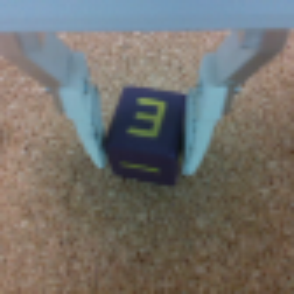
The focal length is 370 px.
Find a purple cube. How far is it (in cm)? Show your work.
Location: (145, 141)
Edge pixels: (111, 129), (180, 140)
Span in pixels = sqrt((180 - 111)**2 + (140 - 129)**2) = 70 px
Actual span ~ 3.3 cm
Depth = focal length * actual span / span in pixels = 370 * 3.3 / 70 = 17.4 cm
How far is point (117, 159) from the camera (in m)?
0.18
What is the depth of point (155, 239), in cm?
17.9
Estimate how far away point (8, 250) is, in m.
0.18
